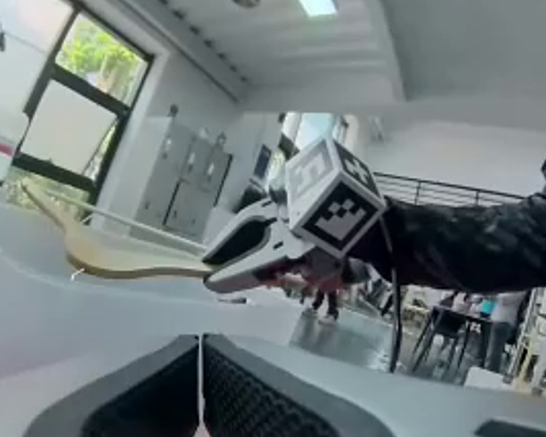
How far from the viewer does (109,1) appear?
2.005 metres

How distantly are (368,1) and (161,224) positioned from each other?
2.355 m

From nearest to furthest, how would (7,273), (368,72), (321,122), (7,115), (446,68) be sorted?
(7,273), (7,115), (446,68), (368,72), (321,122)

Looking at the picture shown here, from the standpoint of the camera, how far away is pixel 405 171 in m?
6.742

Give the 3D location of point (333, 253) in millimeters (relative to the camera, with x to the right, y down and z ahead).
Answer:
(55, 32, 289)

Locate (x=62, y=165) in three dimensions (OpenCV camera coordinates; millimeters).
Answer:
(-1931, -465, 2417)

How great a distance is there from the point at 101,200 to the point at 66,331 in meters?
2.993

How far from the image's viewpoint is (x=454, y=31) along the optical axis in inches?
78.87

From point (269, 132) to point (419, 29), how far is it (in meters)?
2.618

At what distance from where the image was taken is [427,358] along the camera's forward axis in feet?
11.779

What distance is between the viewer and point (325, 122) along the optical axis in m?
5.775

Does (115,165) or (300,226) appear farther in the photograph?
(115,165)

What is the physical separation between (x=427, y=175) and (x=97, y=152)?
637.7 centimetres

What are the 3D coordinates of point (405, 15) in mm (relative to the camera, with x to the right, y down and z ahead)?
(1041, -1444, 1995)

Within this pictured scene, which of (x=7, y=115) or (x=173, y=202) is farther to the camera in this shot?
(x=173, y=202)

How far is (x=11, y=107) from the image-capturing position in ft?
6.226

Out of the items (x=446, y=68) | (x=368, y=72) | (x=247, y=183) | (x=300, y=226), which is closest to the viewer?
(x=300, y=226)

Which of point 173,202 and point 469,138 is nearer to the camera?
point 173,202

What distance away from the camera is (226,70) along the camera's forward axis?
3.307m

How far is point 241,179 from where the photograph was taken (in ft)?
12.385

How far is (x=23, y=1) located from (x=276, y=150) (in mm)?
3742

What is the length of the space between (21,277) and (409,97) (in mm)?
3186

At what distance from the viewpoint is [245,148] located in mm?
4047
